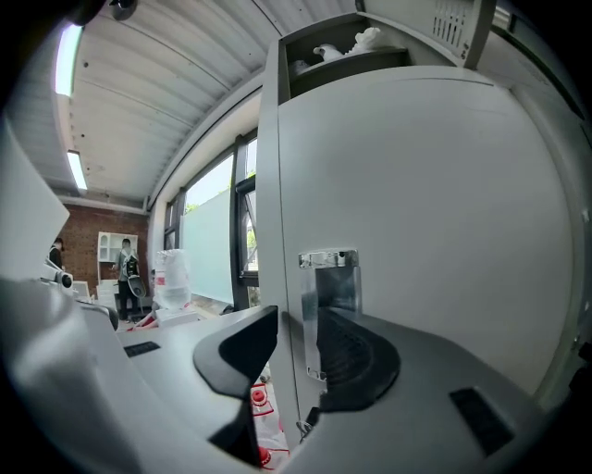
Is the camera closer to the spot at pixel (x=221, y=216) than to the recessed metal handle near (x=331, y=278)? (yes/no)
No
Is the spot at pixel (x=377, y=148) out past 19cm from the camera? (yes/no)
No
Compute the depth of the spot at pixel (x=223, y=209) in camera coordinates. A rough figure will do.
Roughly 144cm
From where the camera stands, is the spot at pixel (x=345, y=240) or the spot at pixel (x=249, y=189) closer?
The spot at pixel (x=345, y=240)
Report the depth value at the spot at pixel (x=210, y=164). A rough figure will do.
Roughly 167cm
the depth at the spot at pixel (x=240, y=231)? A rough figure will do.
Roughly 119cm
